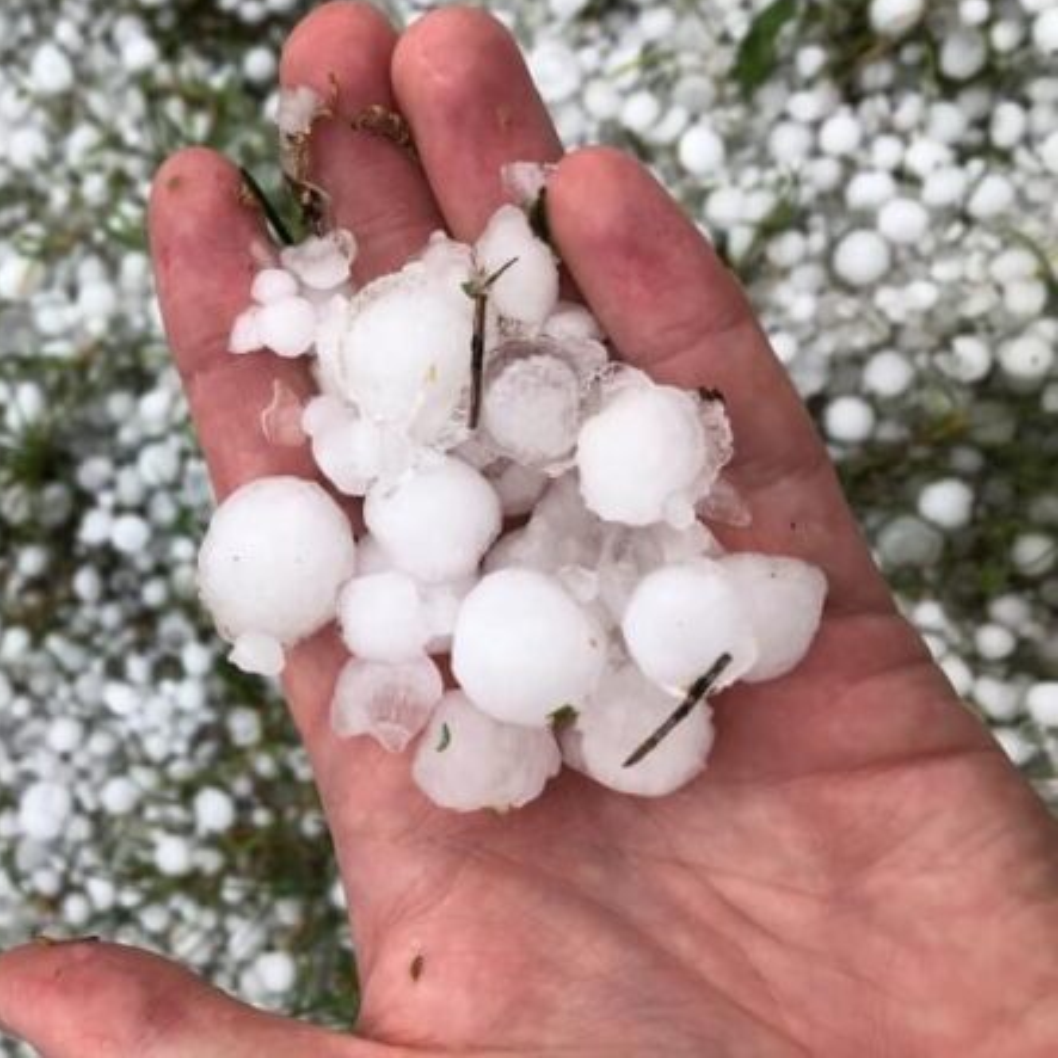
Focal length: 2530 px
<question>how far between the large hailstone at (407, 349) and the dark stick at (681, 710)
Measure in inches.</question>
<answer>Approximately 2.4 inches.</answer>
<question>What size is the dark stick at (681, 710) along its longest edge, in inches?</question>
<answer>About 0.8 inches.</answer>
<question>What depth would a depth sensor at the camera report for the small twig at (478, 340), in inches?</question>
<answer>Somewhere near 13.5 inches.</answer>
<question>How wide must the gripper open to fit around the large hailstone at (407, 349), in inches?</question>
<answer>Approximately 0.8 inches.</answer>
